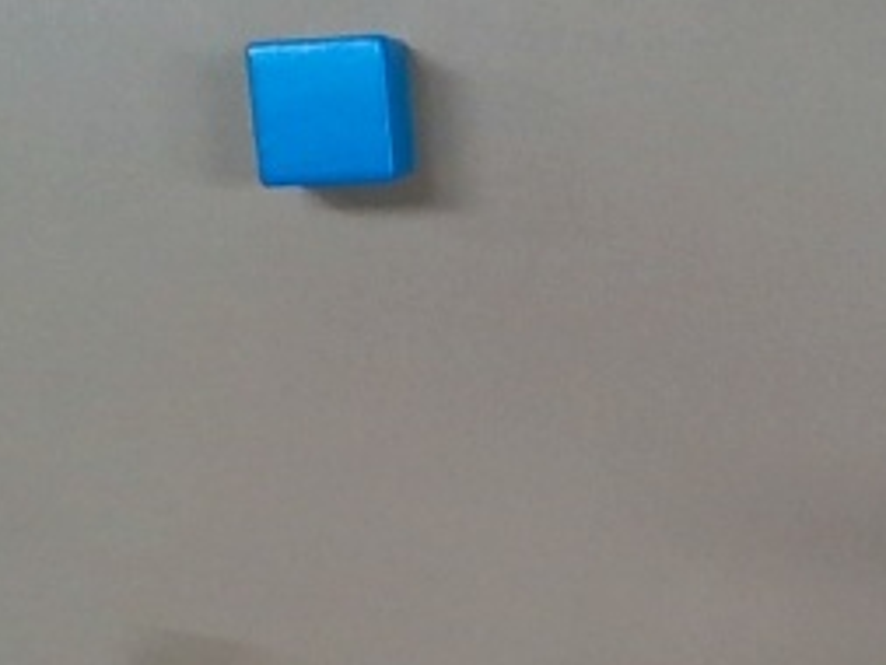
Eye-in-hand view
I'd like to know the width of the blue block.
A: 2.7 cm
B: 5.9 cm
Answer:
B
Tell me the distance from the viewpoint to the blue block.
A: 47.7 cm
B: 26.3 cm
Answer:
A
